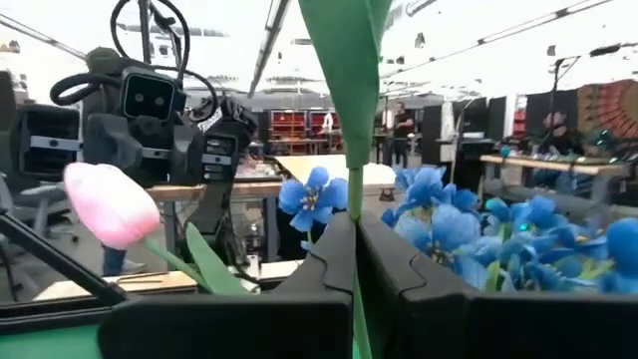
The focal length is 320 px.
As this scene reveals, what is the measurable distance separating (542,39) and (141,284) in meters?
4.79

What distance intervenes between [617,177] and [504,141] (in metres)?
1.08

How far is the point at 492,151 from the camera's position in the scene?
3.52 metres

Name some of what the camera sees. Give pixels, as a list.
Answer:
- pinched green stem (355, 140)

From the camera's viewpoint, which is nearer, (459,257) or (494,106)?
(459,257)

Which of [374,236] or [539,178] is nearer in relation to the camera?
[374,236]

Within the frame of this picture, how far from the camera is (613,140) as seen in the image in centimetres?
271.1

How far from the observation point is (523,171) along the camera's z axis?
3.26m

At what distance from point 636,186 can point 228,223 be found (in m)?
3.41

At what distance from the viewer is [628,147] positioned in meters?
2.61

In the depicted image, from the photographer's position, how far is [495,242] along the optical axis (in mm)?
161

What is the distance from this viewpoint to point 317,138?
17.397 ft

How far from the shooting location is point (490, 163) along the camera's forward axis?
11.305 feet

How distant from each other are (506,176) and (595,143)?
0.78 meters

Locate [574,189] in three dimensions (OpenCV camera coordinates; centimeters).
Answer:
(218.8, 11.4, 272.3)

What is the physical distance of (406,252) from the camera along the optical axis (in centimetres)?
7.5

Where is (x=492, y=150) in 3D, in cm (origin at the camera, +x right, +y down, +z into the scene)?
(192.0, -29.0, 351.8)

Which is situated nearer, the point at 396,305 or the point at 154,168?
the point at 396,305
